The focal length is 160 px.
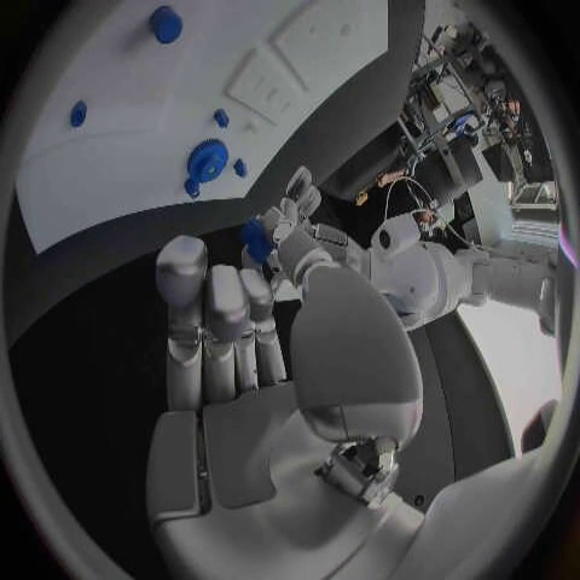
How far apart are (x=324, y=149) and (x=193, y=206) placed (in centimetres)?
35.5

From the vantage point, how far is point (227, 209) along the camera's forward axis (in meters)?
0.369

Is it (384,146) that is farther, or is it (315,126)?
(384,146)

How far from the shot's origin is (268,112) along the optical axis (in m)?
0.175

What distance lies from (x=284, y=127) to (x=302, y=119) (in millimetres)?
37

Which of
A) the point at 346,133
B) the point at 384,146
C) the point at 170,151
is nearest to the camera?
the point at 170,151

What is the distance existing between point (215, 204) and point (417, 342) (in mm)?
2452

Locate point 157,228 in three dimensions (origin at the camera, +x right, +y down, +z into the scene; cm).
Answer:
(-23.3, -8.8, 23.6)

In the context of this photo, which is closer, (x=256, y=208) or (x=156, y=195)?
(x=156, y=195)

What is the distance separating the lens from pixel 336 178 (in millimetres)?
1148

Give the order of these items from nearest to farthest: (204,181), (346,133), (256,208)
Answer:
(204,181) < (346,133) < (256,208)

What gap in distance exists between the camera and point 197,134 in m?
0.145

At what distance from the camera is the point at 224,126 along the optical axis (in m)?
0.143

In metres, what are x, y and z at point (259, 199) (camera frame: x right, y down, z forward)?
(-0.074, -0.205, 0.437)

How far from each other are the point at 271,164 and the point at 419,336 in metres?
2.445

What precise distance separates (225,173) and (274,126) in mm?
105

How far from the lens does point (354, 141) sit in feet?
1.376

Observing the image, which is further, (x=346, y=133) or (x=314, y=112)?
(x=346, y=133)

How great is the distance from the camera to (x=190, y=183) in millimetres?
195

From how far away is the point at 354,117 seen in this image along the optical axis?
0.294 metres

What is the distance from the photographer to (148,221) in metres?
0.202

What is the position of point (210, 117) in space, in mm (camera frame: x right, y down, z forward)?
(-86, -159, 137)

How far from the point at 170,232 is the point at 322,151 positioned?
0.413m
